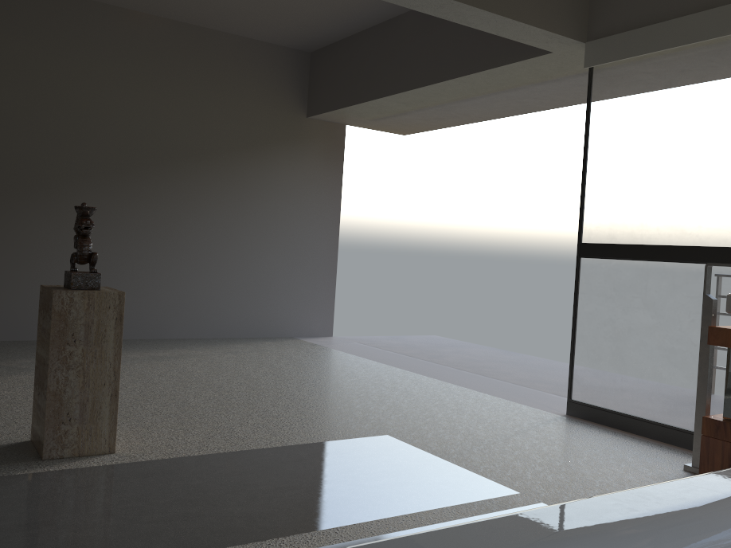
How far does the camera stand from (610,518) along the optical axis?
3.99 feet

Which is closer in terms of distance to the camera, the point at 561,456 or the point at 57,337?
the point at 57,337

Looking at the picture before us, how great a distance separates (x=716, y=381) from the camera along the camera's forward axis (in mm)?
5704

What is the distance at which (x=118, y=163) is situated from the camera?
252 inches

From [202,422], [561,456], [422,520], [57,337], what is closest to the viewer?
[422,520]

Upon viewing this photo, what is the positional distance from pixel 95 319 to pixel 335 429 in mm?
1367

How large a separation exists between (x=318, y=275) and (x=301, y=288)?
0.80 feet

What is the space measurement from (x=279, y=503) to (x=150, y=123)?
15.8 ft

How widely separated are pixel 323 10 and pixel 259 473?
440 cm

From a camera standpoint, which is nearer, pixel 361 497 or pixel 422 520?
pixel 422 520

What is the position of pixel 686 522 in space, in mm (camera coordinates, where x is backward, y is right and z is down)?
(-1246, 563, 436)

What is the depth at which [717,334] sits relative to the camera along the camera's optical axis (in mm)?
3082

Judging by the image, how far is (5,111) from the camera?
5873 mm

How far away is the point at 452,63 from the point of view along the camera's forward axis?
17.8 feet

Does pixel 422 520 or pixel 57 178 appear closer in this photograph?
pixel 422 520

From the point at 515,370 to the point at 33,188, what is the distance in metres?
4.42

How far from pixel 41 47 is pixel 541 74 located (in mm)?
4159

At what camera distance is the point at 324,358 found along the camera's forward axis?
611cm

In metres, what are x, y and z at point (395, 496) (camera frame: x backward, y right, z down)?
(-2.75, 0.12, 0.86)

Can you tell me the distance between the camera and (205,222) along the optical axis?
271 inches

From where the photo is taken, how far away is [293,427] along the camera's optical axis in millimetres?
3708

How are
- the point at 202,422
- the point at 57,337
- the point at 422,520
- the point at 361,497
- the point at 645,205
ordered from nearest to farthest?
the point at 422,520 < the point at 361,497 < the point at 57,337 < the point at 202,422 < the point at 645,205

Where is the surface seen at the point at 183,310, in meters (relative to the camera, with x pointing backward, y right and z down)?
(-6.81, -1.75, 0.35)
